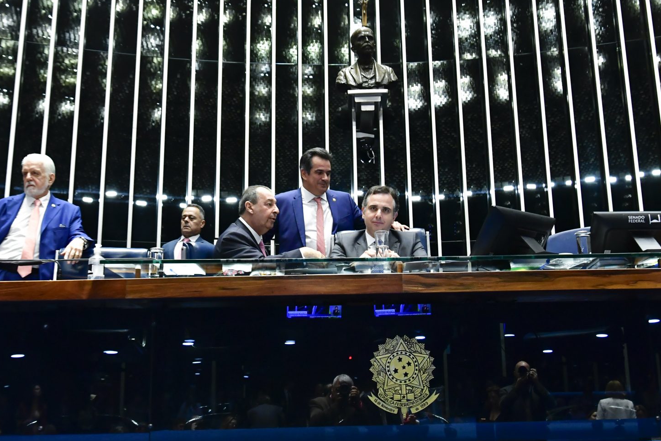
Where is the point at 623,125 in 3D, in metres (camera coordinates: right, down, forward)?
(2.76, -0.89, 6.05)

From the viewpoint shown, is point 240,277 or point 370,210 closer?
point 240,277

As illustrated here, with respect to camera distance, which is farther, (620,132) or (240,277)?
(620,132)

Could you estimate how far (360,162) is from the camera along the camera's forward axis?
6.37 meters

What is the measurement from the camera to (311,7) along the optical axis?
6811 millimetres

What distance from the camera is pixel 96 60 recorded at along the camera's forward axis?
20.7 ft

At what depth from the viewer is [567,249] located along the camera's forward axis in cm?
297

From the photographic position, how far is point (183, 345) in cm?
236

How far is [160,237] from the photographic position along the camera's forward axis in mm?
6124

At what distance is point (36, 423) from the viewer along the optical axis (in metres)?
2.34

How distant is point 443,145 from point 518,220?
413cm

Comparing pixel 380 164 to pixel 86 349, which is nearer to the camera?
pixel 86 349

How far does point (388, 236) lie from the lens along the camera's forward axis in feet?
8.93

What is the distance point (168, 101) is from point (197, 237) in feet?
7.86

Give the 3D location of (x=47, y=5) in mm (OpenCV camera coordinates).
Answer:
(-2713, -2060, 6312)

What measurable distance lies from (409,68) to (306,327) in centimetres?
475

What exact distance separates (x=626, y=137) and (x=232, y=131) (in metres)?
3.77

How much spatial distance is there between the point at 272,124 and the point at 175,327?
14.2 feet

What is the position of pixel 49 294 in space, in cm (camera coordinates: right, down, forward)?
(-98, 26, 228)

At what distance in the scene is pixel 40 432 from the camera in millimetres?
2335

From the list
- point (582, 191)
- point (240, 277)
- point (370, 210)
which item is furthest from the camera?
point (582, 191)

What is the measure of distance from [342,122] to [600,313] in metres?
4.34

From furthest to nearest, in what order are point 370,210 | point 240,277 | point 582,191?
point 582,191, point 370,210, point 240,277
